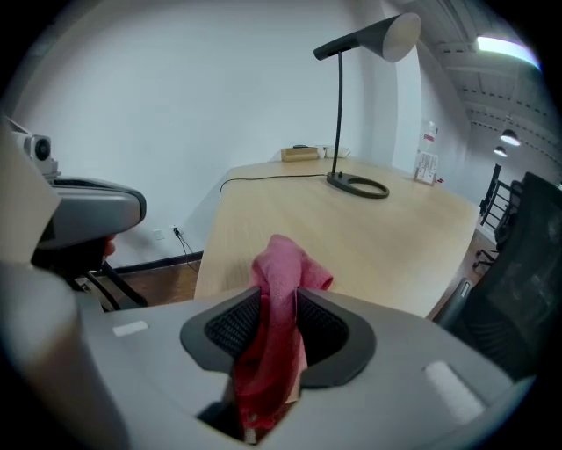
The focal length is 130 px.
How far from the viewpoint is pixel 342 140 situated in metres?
0.958

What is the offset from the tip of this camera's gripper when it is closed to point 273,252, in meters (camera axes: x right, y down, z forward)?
(0.001, -0.025, 0.014)

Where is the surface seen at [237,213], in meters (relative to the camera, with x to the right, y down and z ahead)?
(-0.096, -0.021, 0.293)

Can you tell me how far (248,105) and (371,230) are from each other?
38.36 inches

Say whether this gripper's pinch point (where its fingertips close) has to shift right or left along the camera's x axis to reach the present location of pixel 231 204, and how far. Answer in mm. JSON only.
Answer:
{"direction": "left", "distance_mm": 120}

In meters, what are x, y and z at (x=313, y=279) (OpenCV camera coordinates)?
(0.031, 0.052, 0.113)

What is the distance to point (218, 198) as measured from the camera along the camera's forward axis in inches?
36.55

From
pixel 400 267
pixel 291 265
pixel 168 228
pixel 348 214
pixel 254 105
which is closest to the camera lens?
pixel 291 265

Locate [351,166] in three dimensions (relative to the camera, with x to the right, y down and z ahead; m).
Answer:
(0.393, -0.306, 0.644)

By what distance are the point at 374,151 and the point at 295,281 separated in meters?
1.459

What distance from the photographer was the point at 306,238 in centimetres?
20.4

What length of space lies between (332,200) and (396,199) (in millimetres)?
197

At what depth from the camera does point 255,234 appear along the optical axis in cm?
22.3

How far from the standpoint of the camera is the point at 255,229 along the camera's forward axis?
23.4cm

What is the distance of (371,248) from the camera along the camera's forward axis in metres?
0.171

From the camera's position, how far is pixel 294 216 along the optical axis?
26.0cm

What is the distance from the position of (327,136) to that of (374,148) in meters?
0.525

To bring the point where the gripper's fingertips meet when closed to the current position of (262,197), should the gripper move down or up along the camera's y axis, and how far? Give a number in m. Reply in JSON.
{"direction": "up", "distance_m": 0.122}

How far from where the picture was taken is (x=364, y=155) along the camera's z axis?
1071mm

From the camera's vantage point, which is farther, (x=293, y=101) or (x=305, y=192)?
(x=293, y=101)

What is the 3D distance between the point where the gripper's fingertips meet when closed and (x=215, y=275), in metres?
0.092

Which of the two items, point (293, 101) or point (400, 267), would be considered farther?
point (293, 101)

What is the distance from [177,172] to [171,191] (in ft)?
0.486

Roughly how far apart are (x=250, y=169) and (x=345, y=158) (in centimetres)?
70.7

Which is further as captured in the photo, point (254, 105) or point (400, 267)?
point (254, 105)

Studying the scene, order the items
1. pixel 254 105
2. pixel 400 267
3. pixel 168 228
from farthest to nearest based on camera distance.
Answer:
pixel 168 228 > pixel 254 105 > pixel 400 267

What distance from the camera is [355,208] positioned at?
268mm
